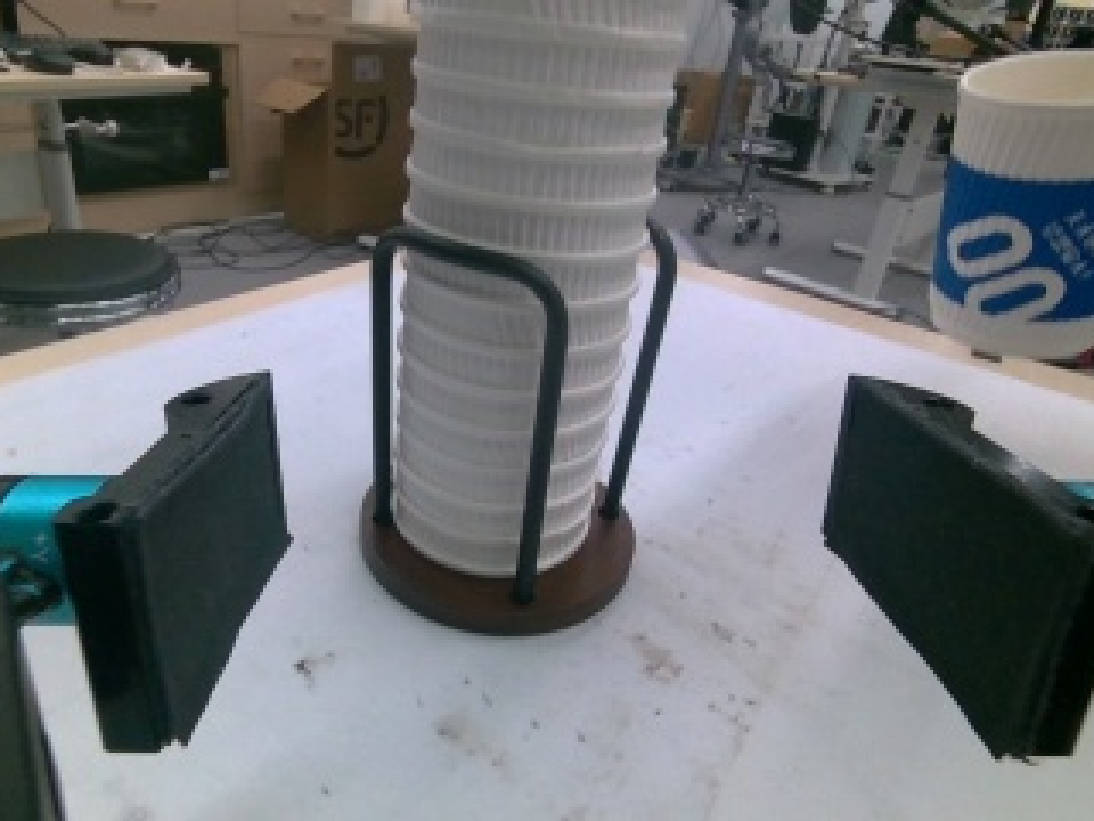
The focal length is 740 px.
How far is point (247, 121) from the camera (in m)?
2.73
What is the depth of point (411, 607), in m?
0.26
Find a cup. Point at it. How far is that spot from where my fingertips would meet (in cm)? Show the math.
Where the fingertips would meet: pixel (552, 458), depth ≈ 11.4 cm
Cup: pixel (1085, 124), depth ≈ 22.7 cm
Ahead = object depth - fingertip depth = 22.7 - 11.4 = 11.3 cm
Right of the fingertips ≈ 17.4 cm
Down from the fingertips ≈ -9.5 cm
Straight-line distance = sqrt(ahead^2 + right^2 + down^2) = sqrt(11.3^2 + 17.4^2 + (-9.5)^2) = 22.8 cm
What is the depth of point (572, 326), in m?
0.22
